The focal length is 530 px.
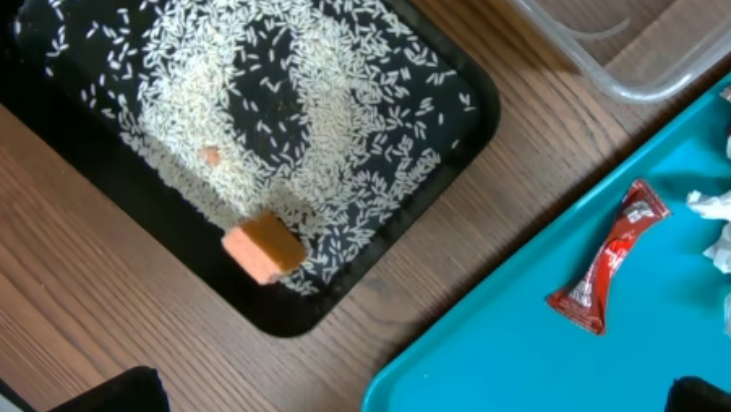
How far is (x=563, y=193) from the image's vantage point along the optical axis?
0.291 m

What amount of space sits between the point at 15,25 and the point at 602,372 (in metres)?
0.412

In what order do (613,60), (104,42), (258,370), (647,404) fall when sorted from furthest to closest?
(258,370) → (104,42) → (647,404) → (613,60)

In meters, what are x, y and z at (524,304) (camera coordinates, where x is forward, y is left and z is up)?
(0.306, -0.095, -0.059)

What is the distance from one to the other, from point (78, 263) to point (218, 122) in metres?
0.144

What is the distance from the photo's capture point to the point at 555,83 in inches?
11.01

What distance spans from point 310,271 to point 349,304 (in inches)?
1.25

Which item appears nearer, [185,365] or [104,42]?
[104,42]

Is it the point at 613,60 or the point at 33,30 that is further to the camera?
the point at 33,30

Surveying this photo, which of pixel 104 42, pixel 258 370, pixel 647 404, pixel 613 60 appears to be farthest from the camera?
pixel 258 370

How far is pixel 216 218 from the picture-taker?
0.336 meters

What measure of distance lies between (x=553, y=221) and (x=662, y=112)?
0.083 metres

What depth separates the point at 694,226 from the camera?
0.275 metres

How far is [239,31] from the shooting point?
0.308 m

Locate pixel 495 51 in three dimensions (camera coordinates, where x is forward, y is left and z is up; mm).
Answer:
(283, -71, 85)

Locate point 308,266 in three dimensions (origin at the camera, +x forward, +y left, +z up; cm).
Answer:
(33.1, 3.4, -3.8)

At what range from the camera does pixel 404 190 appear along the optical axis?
0.308 meters

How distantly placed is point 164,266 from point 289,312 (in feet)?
0.304

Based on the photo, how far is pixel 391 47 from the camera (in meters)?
0.292

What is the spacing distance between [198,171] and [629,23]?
260 mm

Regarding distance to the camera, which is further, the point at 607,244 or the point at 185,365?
the point at 185,365

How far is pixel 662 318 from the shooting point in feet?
0.950

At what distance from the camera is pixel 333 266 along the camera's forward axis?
0.328 metres
